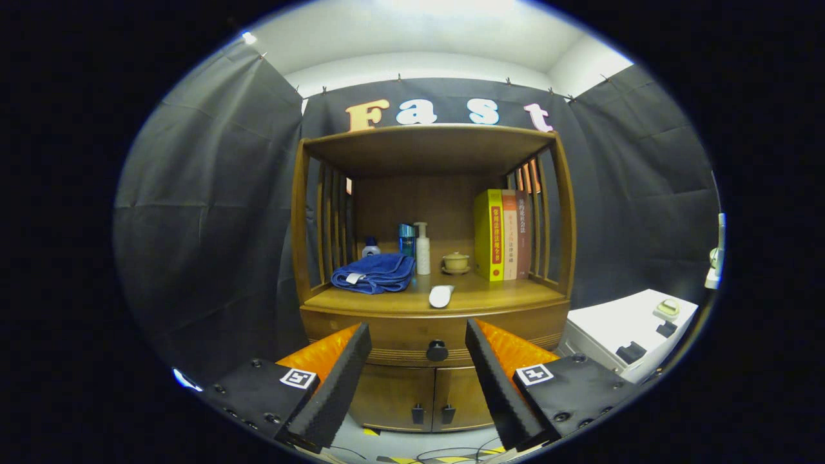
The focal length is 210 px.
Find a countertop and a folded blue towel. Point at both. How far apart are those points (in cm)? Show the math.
Countertop: at (490, 295), depth ≈ 43.5 cm
Folded blue towel: at (374, 272), depth ≈ 50.0 cm
Difference in the image plane ≈ 26.9 cm
Depth difference = 50.0 − 43.5 = 6.5 cm
Distance = √(difference in the image plane² + depth difference²) = √(26.9² + 6.5²) = 27.7 cm
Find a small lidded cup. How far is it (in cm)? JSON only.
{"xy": [456, 261], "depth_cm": 65.1}
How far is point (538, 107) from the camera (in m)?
1.167
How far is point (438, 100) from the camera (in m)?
1.255
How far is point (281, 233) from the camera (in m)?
0.946
